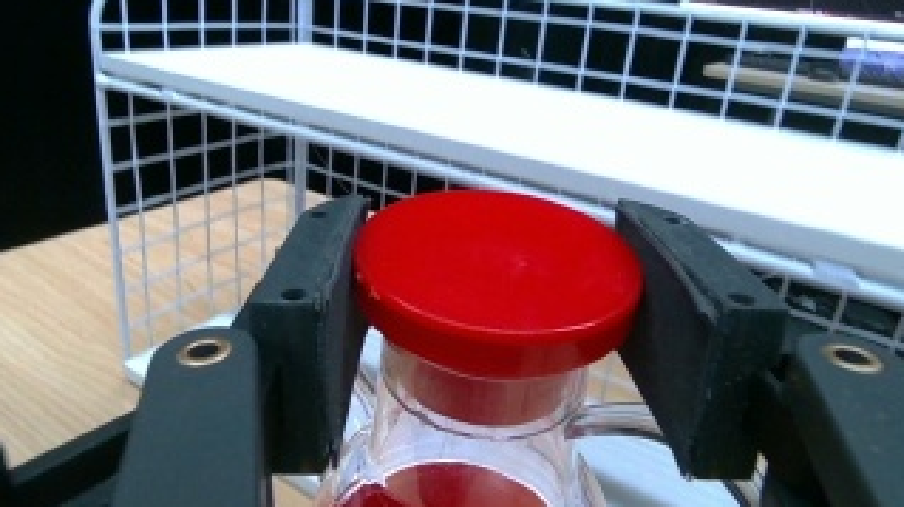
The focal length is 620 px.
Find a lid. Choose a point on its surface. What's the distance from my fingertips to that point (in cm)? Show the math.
Where the fingertips would meet: at (484, 239), depth ≈ 11.2 cm
Lid: at (500, 281), depth ≈ 8.2 cm
Forward = object depth - fingertip depth = 8.2 - 11.2 = -3.0 cm
Right of the fingertips ≈ 0.0 cm
Down from the fingertips ≈ 0.4 cm
Total distance = √(forward² + right² + down²) = √((-3.0)² + 0.0² + 0.4²) = 3.0 cm
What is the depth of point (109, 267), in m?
0.525
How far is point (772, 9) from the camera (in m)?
1.588
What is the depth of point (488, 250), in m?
0.090
